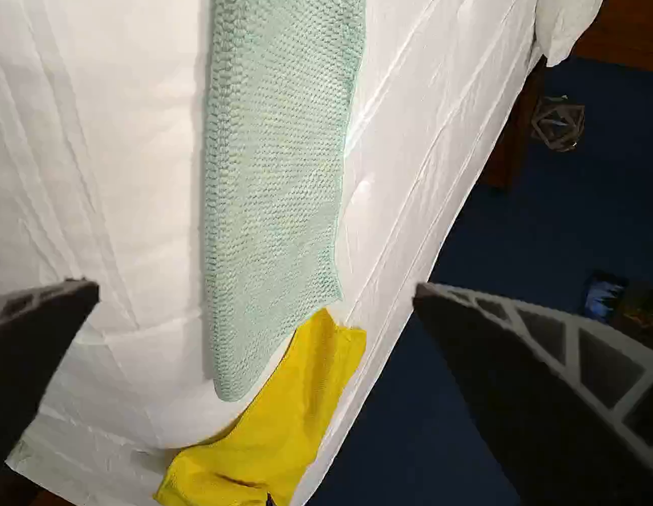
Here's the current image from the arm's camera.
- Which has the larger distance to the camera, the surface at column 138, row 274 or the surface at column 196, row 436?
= surface at column 196, row 436
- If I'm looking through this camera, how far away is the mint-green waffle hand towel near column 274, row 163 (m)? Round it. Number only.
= 0.28
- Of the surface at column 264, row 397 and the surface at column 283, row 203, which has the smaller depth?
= surface at column 283, row 203
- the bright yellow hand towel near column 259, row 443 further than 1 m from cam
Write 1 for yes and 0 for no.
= 0
